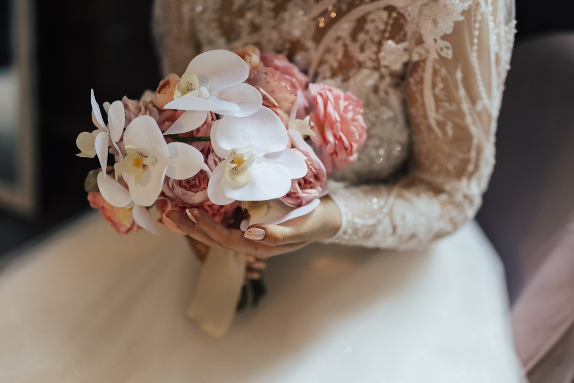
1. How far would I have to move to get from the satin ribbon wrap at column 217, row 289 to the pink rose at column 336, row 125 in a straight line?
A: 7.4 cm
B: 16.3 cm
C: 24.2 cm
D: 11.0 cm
C
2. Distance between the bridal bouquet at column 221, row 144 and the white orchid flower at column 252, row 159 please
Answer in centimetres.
2.8 cm.
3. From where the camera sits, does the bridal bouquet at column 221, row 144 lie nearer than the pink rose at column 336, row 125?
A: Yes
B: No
A
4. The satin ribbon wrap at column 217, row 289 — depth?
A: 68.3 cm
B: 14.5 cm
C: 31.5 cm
A
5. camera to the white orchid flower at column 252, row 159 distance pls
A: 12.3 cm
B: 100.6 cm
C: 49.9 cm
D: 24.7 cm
C
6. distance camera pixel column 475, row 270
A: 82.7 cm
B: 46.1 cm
A
